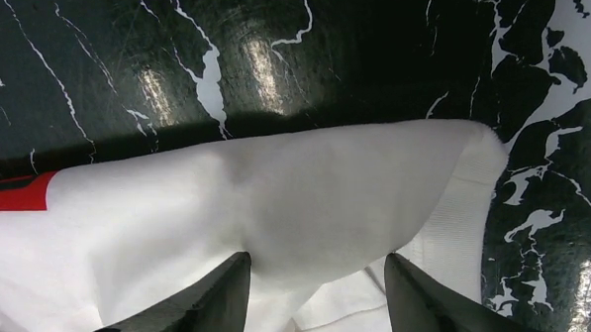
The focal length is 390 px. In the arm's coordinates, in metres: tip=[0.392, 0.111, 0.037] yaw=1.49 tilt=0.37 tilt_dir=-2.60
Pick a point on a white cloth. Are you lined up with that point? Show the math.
White cloth: at (320, 202)
Spot straight below the gripper: (316, 261)
Gap right in the picture ≈ 0.001 m
Gap up in the picture ≈ 0.024 m
Picture right, in the arm's axes = (cos(yaw), sin(yaw)) = (cos(1.49), sin(1.49)) = (0.081, 0.997)
Picture up, in the arm's axes = (-sin(yaw), cos(yaw)) = (-0.997, 0.081)
Move = gap right · picture right + gap up · picture up = 0.001 · (0.081, 0.997) + 0.024 · (-0.997, 0.081) = (-0.024, 0.003) m
New position = tip + move = (0.392, 0.111) + (-0.024, 0.003) = (0.368, 0.114) m
Distance to move = √((-0.024)² + 0.003²) = 0.024 m
Lined up (within 0.02 m)? 0.024 ≥ 0.02, so no
